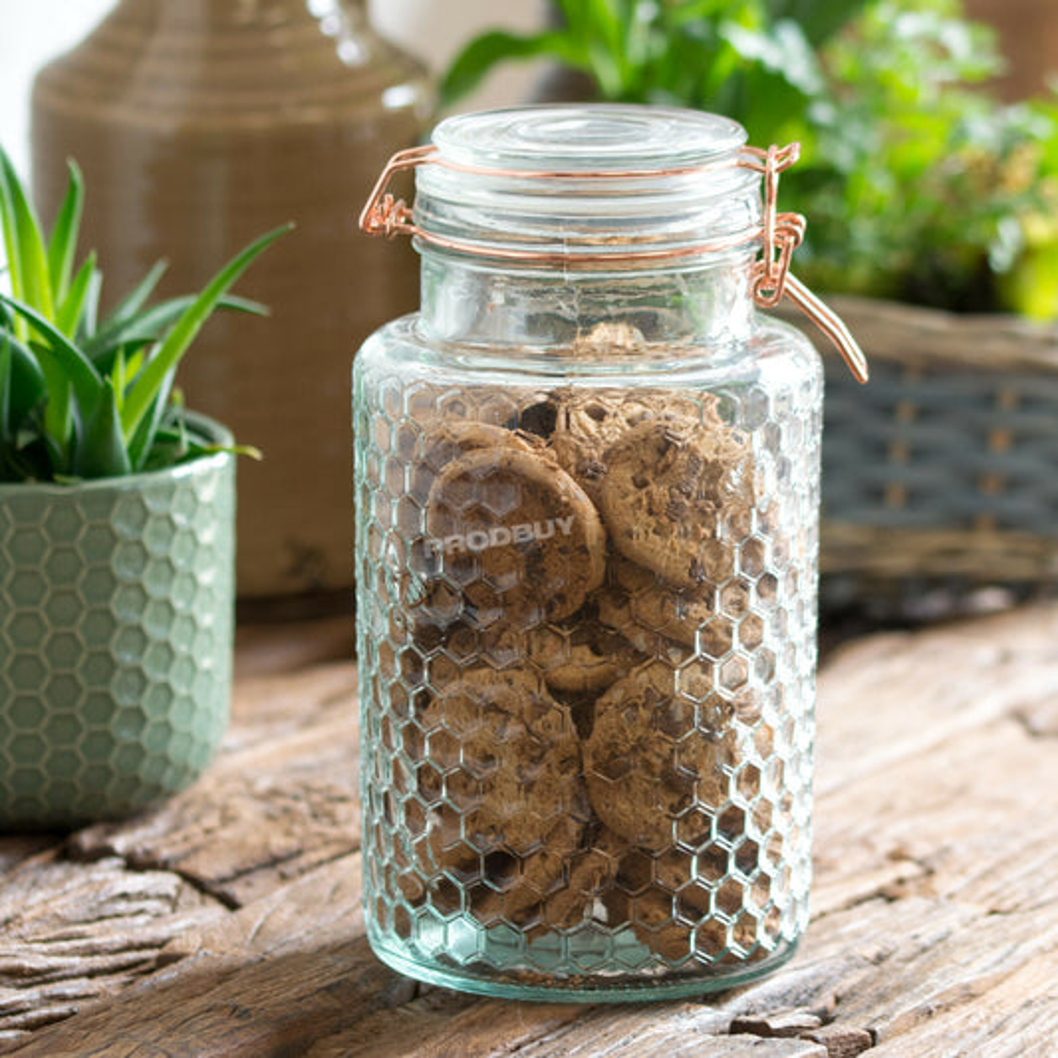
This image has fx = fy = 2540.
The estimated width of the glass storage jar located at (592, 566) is 0.121 m.
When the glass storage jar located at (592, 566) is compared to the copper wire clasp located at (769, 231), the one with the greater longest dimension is the glass storage jar.
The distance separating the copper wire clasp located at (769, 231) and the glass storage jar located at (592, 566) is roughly 0.101 m.
